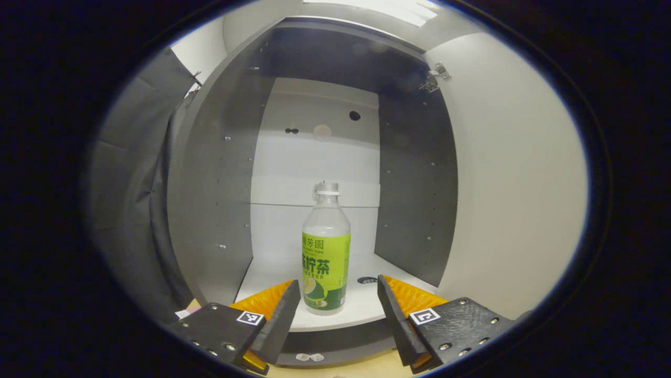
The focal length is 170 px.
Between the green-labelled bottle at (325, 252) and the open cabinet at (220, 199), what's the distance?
Roughly 6.4 inches.
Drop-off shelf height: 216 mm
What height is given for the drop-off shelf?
The drop-off shelf height is given as 216 mm.
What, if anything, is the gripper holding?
Nothing.
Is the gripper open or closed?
The gripper is open.
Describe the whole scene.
A wide-angle view looks into an open cabinet with dark grey side panels and a white back. A clear plastic bottle with a green label stands inside, with two gripper fingers in front of it. Dark fabric hangs to the left and a pale door stands open on the right.
